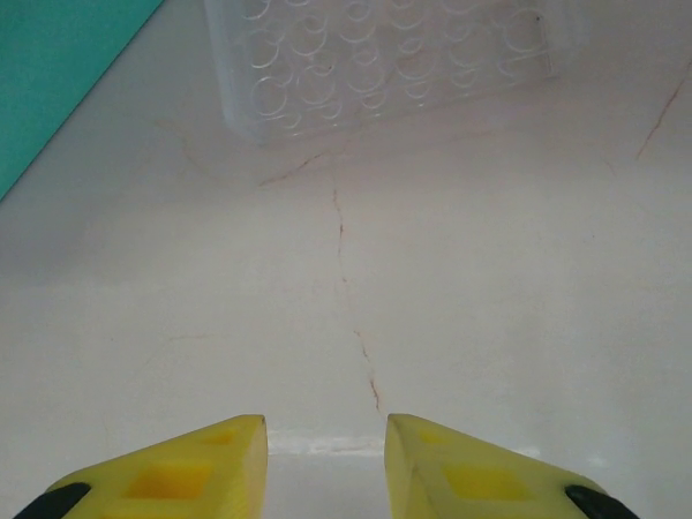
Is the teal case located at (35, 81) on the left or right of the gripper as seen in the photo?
left

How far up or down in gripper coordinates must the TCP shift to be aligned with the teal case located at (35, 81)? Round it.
0.06 metres up

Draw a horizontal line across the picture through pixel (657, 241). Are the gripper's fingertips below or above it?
below

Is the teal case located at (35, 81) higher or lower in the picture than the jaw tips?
higher

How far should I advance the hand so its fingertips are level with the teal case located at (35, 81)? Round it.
about 0.15 metres

